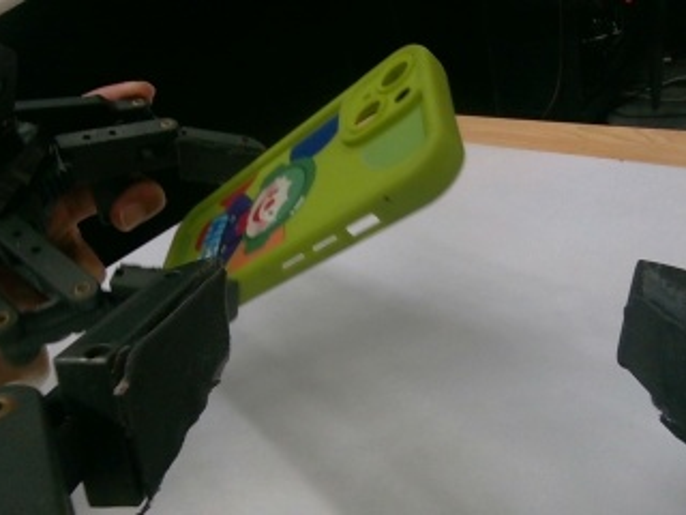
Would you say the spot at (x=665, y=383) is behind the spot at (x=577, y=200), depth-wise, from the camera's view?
No.

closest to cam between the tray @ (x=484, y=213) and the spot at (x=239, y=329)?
I can't tell, because I don't see any tray.

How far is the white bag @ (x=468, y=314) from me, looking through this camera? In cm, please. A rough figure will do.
The camera can't see the white bag from here.

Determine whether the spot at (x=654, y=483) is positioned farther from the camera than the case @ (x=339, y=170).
Yes.

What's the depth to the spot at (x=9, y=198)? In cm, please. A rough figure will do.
17 cm.

